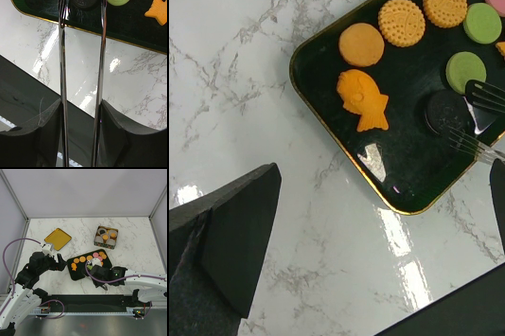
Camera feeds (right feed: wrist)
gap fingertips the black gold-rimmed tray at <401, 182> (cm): 20.3
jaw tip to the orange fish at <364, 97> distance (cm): 18.6
